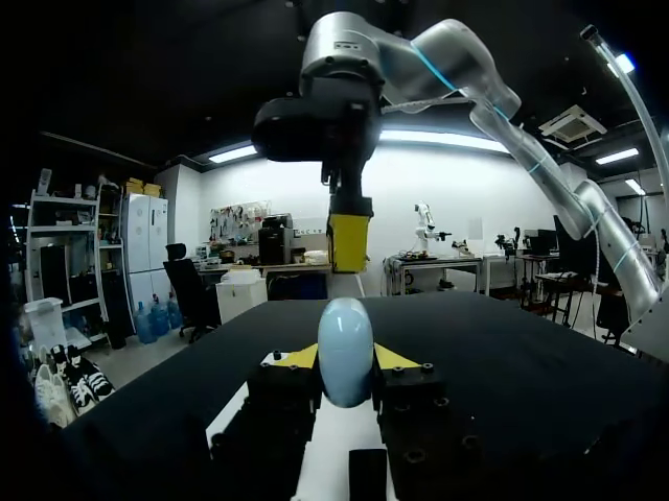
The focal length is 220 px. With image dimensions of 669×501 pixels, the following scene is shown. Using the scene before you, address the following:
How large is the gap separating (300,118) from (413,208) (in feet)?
10.016

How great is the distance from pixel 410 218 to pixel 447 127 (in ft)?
4.960

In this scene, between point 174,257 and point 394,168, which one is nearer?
point 174,257

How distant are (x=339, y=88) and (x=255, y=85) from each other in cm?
332.1

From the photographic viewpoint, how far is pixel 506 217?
286.6cm

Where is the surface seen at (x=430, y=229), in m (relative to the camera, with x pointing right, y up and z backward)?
(0.976, 0.413, -2.544)

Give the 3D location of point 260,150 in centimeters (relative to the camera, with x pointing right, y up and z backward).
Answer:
(-7.7, 9.7, -16.3)

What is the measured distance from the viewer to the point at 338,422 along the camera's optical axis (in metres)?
0.155

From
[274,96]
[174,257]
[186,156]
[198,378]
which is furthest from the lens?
[186,156]

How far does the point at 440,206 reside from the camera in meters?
2.939

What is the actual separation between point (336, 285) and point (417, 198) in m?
1.690

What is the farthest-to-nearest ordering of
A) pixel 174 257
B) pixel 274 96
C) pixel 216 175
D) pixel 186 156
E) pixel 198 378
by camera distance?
pixel 216 175, pixel 186 156, pixel 274 96, pixel 174 257, pixel 198 378

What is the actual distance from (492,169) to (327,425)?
4003 millimetres

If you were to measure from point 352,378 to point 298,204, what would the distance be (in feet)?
10.692

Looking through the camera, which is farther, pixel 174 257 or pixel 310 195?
pixel 310 195

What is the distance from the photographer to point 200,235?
10.644ft

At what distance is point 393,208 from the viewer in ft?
9.798

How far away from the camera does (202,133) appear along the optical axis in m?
2.613

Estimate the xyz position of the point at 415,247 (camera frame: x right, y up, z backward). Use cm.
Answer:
(90.8, 20.9, -296.2)

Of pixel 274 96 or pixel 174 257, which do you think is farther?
pixel 274 96

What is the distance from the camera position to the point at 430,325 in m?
0.400

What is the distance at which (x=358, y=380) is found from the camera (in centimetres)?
8.1

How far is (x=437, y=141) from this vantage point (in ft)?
9.021
